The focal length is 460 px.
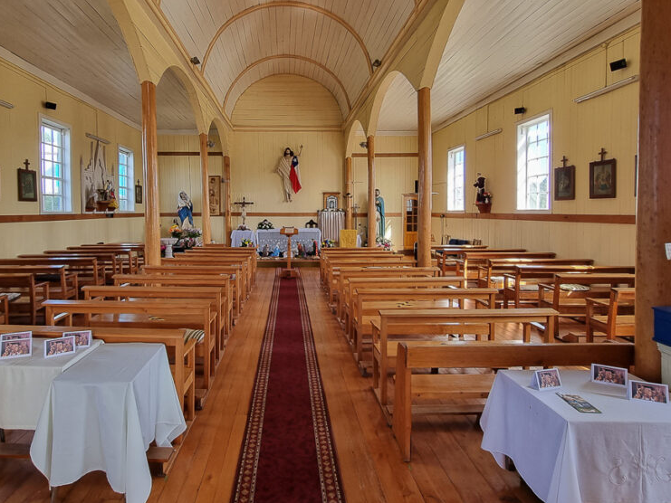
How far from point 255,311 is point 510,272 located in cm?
374

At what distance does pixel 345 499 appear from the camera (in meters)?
2.31

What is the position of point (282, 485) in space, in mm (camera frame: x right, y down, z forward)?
(-283, 1226, 2400)

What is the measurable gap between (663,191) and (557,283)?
2.95 meters

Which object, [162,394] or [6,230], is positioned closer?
[162,394]

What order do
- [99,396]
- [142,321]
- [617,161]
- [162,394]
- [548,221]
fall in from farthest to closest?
[548,221]
[617,161]
[142,321]
[162,394]
[99,396]

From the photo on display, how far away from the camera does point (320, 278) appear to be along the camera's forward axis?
388 inches

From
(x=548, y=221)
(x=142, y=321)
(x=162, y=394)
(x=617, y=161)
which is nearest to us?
(x=162, y=394)

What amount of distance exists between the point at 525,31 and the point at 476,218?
211 inches

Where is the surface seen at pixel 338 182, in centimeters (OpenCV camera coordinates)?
(4, -224, 1494)

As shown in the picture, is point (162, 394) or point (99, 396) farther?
point (162, 394)

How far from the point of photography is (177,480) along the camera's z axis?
2.40 m

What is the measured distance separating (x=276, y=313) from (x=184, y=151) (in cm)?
988

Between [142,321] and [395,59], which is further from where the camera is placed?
[395,59]

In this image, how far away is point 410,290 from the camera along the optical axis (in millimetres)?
4485

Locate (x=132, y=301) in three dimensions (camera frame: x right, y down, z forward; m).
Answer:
(-1.65, 0.41, 3.59)

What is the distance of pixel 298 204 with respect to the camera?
1482cm

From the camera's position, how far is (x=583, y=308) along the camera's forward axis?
17.7 feet

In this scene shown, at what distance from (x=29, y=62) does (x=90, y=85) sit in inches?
63.7

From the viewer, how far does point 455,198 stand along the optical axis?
1349cm

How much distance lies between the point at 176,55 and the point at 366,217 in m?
8.95

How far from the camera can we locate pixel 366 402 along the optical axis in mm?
3526

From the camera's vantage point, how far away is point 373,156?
11.3 m
